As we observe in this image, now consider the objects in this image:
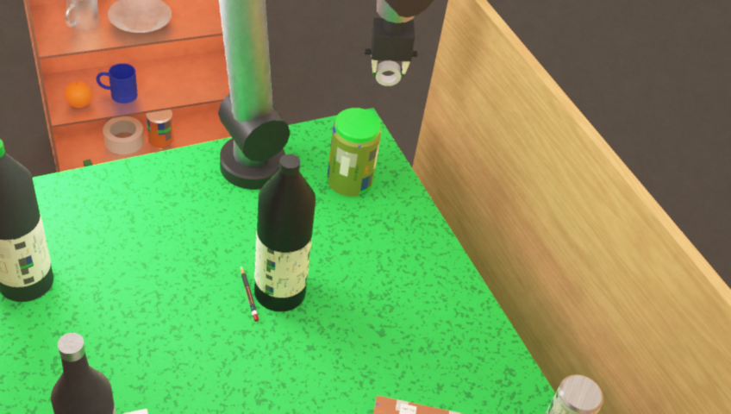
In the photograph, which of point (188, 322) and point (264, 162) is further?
point (264, 162)

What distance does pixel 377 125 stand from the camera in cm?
163.6

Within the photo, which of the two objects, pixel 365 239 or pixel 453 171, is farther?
pixel 453 171

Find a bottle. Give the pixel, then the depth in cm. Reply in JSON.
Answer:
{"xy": [284, 237], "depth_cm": 138.3}

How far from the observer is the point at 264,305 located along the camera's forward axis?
1522 mm

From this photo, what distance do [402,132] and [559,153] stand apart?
52.93 inches

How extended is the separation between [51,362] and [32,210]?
0.24 meters

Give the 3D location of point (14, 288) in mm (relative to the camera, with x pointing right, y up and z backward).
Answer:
(-561, -130, -1450)

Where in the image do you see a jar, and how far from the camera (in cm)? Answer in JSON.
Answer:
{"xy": [353, 152], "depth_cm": 162.9}

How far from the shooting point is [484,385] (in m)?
1.47

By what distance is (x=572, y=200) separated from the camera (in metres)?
1.55

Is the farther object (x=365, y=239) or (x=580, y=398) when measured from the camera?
(x=365, y=239)

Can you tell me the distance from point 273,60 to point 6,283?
5.682 feet

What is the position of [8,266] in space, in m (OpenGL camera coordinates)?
(-0.554, -0.092, -1.408)

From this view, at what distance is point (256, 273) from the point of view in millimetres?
1491

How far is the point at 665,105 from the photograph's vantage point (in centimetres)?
312.2

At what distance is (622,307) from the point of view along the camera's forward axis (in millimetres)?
1485

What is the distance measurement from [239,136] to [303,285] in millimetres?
305

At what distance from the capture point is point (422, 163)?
2067 millimetres
